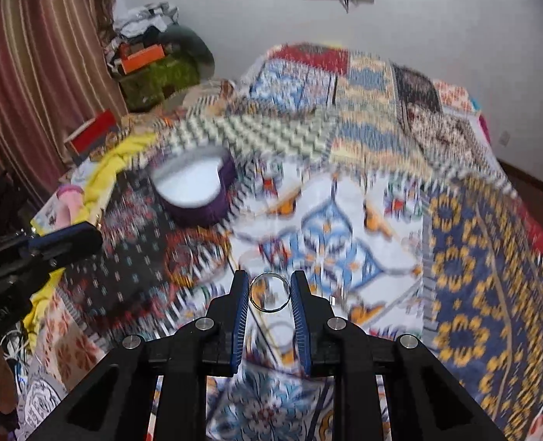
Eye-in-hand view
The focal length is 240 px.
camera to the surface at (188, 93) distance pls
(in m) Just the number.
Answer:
0.993
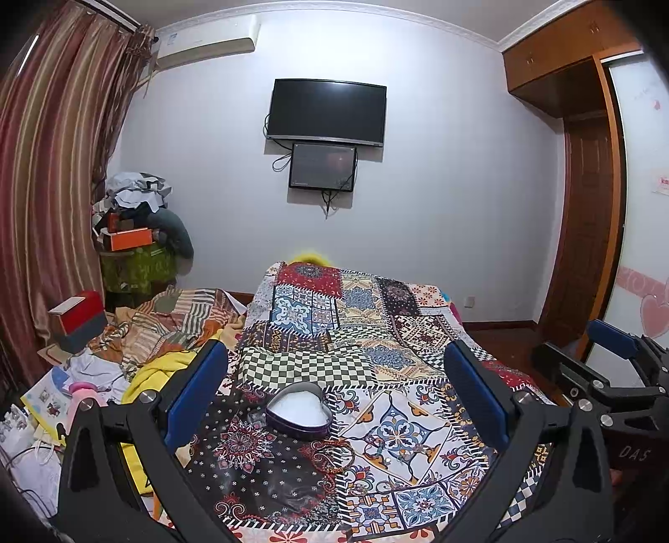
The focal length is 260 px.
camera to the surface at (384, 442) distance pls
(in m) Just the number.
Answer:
0.321
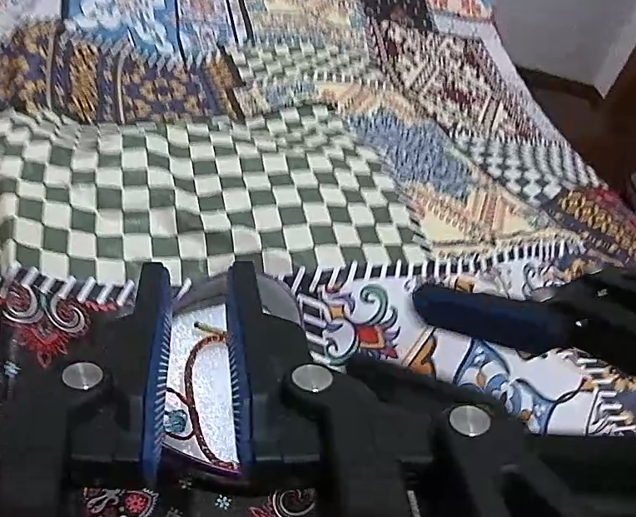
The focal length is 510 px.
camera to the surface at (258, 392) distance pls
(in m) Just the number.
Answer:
0.085
